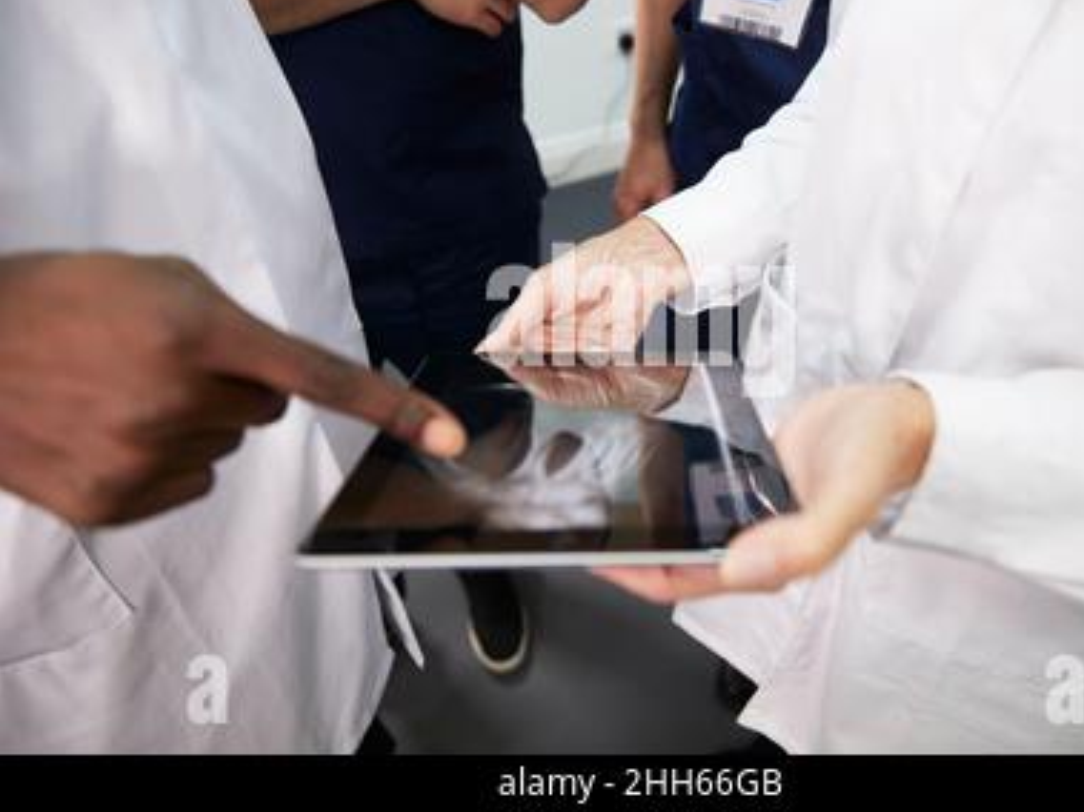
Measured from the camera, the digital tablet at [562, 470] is 18 inches away.
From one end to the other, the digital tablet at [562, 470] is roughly 9 inches.
